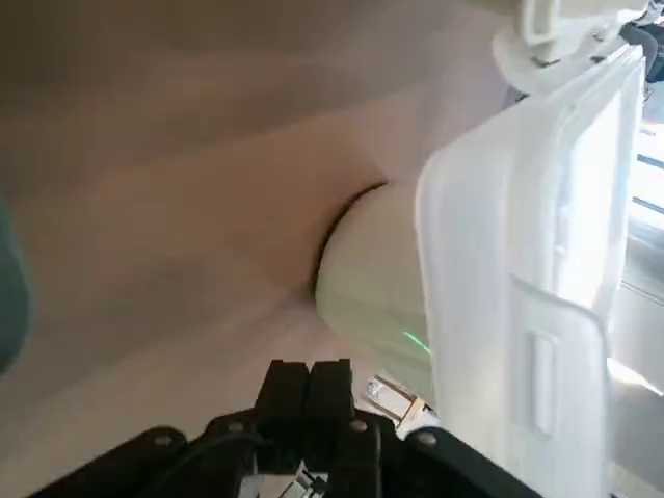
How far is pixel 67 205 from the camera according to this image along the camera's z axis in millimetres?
131

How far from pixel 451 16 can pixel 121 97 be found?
0.24 metres

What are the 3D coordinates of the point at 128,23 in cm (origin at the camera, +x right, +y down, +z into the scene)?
(-6.0, -6.7, 11.9)

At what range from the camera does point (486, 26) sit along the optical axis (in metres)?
0.34

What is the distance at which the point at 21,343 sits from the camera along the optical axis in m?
0.13

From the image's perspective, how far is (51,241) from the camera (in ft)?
0.43

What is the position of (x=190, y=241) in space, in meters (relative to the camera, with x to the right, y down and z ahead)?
(-0.065, -0.003, 0.184)

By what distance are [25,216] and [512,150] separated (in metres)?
0.14

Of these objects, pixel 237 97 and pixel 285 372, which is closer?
pixel 285 372

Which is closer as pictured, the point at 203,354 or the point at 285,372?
the point at 285,372

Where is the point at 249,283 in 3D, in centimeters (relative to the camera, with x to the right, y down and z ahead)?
(-4.9, 2.1, 24.1)

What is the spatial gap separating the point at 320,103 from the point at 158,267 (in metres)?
0.12

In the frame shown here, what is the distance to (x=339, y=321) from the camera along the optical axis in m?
0.30

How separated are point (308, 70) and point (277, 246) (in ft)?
0.34

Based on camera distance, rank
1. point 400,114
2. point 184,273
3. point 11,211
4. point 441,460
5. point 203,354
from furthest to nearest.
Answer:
point 400,114, point 203,354, point 184,273, point 11,211, point 441,460

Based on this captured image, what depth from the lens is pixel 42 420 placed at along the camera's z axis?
0.545 ft

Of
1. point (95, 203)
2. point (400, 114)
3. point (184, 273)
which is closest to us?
point (95, 203)

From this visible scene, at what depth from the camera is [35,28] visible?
10.3cm

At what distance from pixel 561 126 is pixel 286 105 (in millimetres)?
131

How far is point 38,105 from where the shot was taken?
11.2 centimetres

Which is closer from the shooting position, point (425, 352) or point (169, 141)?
point (169, 141)

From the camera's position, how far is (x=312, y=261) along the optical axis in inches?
11.52

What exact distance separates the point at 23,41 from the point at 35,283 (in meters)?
0.07
